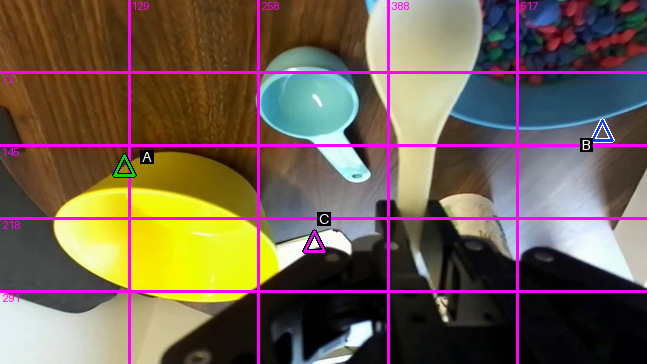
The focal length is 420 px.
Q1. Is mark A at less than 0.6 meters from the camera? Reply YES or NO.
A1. YES

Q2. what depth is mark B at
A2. Approx. 0.303 meters

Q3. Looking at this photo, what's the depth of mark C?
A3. Approx. 0.443 meters

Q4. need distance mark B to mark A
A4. Approx. 0.385 meters

